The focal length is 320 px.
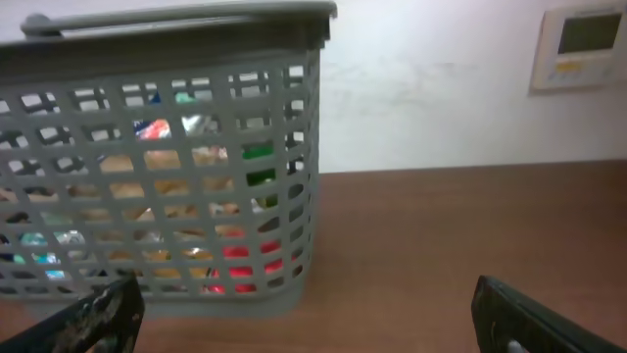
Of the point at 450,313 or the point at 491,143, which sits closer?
the point at 450,313

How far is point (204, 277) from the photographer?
30.6 cm

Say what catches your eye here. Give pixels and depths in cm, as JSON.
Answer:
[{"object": "white wall panel", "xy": [583, 44], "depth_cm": 50.5}]

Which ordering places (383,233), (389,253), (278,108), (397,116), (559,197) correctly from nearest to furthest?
1. (278,108)
2. (389,253)
3. (383,233)
4. (559,197)
5. (397,116)

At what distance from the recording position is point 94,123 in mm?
218

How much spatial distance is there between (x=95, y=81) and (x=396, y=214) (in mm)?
402

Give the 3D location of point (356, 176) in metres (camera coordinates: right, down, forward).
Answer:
(0.086, 0.002, 0.605)

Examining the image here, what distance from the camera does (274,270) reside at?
29.9 centimetres

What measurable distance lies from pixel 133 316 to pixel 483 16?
2.006 ft

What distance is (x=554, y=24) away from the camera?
0.498 m

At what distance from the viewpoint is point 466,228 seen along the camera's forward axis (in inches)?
16.87

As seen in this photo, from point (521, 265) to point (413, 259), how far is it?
119 mm

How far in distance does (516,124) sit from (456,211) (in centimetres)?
24.1

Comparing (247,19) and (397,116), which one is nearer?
(247,19)

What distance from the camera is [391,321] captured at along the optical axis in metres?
0.309

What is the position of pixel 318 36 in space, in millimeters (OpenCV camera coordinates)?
(6, -97, 222)

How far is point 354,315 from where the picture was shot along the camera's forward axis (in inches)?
12.57

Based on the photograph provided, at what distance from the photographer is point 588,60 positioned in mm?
514
